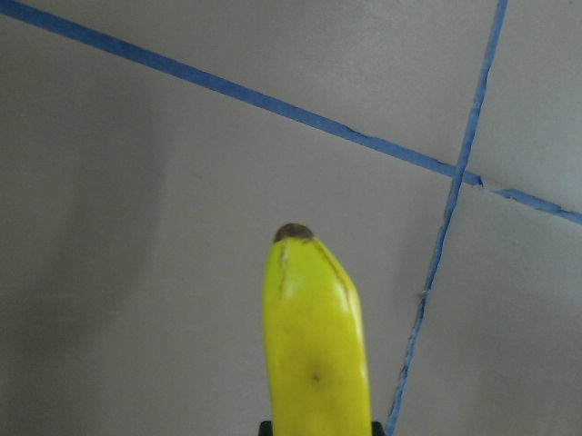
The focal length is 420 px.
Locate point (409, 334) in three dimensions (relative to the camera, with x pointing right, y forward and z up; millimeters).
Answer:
(101, 360, -97)

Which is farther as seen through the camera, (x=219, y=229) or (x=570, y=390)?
(x=570, y=390)

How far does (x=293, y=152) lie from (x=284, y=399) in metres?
0.213

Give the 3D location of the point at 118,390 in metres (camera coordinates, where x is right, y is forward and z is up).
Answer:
(-0.118, 0.288, -0.116)

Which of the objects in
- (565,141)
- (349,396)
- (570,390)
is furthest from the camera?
(570,390)

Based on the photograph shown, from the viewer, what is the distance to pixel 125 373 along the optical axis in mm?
288

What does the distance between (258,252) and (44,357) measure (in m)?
0.155

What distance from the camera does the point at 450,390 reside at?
380 mm

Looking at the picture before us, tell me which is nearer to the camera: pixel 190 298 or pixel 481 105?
pixel 190 298

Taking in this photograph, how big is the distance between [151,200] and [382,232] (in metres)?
0.179

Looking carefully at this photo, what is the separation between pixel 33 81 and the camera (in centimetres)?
25.5

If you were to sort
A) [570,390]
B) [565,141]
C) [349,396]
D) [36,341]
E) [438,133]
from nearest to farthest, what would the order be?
[349,396], [36,341], [438,133], [565,141], [570,390]

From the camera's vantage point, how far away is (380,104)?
0.331 meters

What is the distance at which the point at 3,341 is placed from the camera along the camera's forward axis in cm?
26.3

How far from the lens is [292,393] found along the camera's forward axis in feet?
0.407

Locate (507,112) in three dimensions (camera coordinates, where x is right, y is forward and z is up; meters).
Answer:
(0.191, 0.372, 0.096)

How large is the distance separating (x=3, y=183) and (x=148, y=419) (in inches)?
7.19

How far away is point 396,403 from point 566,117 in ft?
1.006

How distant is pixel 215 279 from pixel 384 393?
178 mm

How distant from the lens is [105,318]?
28.1 cm

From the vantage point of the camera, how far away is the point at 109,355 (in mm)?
284

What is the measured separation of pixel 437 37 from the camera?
342 millimetres

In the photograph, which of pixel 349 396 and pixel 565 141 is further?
pixel 565 141
